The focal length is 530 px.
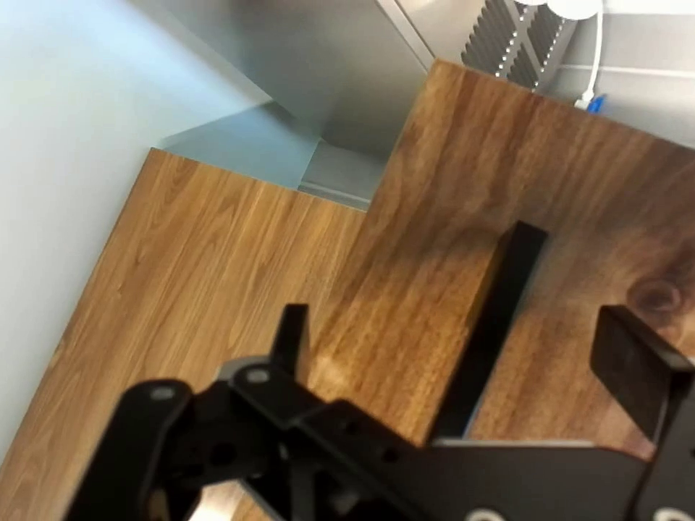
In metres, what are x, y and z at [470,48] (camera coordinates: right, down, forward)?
(0.143, -0.246, 0.616)

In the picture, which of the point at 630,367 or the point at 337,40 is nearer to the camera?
the point at 630,367

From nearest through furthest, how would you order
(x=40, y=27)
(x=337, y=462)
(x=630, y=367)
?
(x=337, y=462), (x=630, y=367), (x=40, y=27)

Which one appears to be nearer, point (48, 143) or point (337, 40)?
point (337, 40)

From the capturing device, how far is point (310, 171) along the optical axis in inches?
44.02

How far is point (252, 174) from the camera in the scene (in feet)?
3.353

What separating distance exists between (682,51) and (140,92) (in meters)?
0.809

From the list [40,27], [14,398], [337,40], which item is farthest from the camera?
[14,398]

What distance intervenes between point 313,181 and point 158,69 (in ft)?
1.257

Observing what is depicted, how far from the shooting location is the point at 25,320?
77.4cm

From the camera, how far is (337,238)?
22.53 inches

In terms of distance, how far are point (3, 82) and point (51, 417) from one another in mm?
462

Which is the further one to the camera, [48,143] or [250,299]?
[48,143]

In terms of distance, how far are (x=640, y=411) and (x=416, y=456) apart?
0.268ft

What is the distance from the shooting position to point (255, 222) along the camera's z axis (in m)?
0.654

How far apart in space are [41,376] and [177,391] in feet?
2.765

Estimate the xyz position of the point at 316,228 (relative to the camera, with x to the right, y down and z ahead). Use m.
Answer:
(-0.034, -0.036, 0.595)

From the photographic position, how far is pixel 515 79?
718 mm

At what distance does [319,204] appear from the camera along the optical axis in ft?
1.981

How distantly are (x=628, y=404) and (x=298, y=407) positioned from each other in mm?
93

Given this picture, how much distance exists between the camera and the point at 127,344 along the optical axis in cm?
72.1

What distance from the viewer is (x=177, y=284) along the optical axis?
0.701 metres

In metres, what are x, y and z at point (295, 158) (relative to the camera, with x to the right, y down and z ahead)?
(-0.108, -0.210, 1.096)
